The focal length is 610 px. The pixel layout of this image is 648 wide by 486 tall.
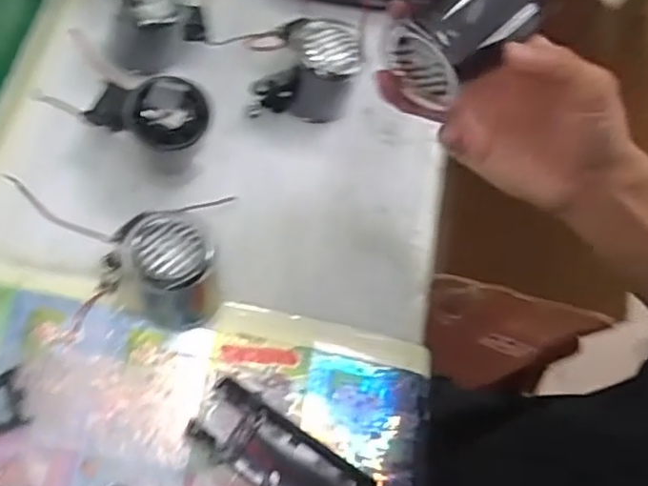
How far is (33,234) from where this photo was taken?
39.0 centimetres

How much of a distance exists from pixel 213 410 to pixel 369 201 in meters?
0.192

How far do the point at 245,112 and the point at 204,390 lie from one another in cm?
21.2

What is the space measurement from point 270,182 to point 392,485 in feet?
0.706

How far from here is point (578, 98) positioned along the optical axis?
1.119 ft

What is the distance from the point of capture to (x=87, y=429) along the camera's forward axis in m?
0.352

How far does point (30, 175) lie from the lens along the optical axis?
0.411 meters

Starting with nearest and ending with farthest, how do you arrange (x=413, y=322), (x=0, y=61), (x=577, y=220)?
1. (x=577, y=220)
2. (x=413, y=322)
3. (x=0, y=61)

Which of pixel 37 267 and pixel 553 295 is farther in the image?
pixel 553 295

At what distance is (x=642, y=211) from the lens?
0.388 metres

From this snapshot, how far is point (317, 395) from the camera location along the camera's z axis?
1.309 feet

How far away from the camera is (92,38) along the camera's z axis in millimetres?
432

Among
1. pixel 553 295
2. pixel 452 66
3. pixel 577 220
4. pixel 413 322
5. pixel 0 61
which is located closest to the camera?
pixel 452 66

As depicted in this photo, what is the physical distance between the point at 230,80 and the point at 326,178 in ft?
0.356

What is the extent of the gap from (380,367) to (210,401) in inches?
4.48

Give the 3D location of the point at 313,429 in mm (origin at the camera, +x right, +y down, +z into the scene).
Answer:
(-8, 117, 393)

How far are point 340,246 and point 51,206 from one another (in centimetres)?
21.1

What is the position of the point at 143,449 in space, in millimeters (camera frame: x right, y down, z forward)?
(-110, 126, 358)

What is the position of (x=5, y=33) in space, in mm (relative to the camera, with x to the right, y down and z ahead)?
(-797, -530, 1410)

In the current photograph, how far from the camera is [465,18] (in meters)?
0.329

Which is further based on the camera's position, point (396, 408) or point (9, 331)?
point (396, 408)

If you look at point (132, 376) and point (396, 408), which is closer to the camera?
point (132, 376)

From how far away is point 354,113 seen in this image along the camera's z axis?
0.489 m
